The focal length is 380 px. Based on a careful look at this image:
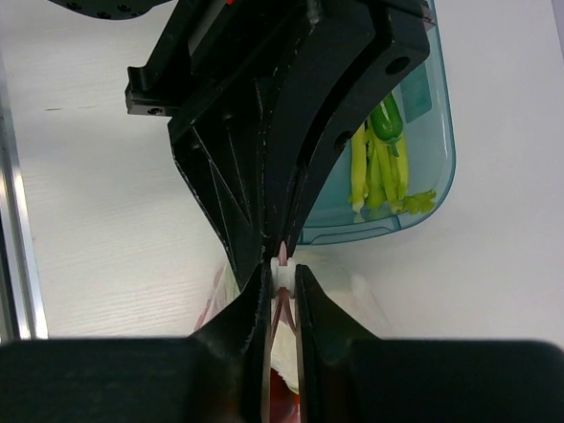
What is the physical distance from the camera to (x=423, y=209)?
359 millimetres

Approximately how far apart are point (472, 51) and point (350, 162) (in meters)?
0.23

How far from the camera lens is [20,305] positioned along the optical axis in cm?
39.1

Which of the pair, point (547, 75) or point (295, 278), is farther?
point (547, 75)

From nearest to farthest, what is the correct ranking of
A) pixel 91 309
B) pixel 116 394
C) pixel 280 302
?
pixel 116 394 → pixel 280 302 → pixel 91 309

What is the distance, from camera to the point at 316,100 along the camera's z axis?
119mm

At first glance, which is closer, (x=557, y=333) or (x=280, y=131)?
(x=280, y=131)

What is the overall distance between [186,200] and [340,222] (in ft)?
0.57

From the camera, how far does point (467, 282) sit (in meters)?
0.47

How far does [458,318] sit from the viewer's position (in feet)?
1.51

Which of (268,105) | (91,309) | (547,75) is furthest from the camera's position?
(547,75)

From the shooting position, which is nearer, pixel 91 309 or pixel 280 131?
pixel 280 131

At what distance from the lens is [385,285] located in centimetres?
45.1

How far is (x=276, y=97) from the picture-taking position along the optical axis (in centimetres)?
11.1

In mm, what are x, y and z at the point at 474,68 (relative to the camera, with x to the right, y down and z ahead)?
(256, -190, 495)

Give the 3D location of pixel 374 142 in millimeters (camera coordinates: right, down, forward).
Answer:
(107, -80, 434)

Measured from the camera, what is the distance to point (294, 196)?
5.71 inches

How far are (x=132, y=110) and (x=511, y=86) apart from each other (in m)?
0.52

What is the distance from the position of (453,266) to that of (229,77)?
1.406 ft

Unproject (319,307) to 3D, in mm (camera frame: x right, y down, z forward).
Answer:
(10, 25, 98)

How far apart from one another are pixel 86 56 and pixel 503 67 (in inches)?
20.57

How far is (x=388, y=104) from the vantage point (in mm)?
411
